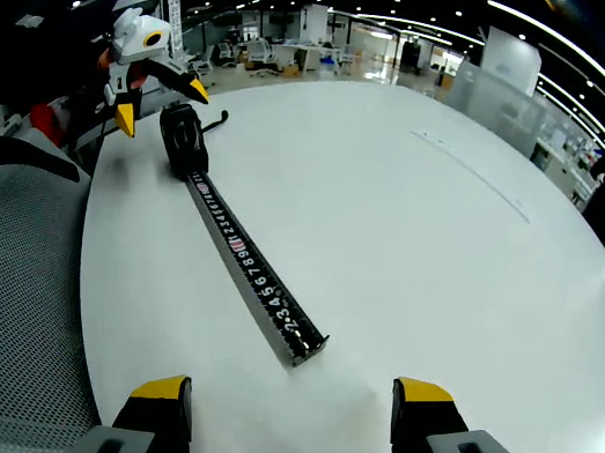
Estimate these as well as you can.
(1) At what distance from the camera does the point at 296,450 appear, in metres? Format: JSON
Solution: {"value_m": 0.097}
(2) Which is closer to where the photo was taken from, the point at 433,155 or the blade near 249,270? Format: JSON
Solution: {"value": "blade near 249,270"}
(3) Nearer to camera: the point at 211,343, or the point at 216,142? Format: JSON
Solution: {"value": "point at 211,343"}
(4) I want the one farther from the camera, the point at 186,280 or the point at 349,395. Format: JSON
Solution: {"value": "point at 186,280"}
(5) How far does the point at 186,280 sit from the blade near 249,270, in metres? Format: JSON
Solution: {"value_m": 0.053}
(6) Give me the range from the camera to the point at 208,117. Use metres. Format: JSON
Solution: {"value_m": 0.422}
